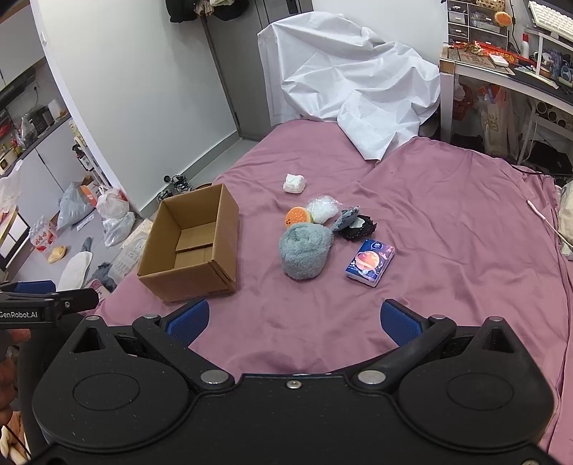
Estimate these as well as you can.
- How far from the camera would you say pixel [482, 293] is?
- 32.2 centimeters.
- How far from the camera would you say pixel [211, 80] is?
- 146.2 centimeters.
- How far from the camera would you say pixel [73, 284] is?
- 117.8 centimeters.
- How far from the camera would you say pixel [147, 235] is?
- 126.8 centimeters.
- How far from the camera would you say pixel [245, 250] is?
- 50.3 centimeters.
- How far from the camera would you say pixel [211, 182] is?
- 154.2 centimeters.
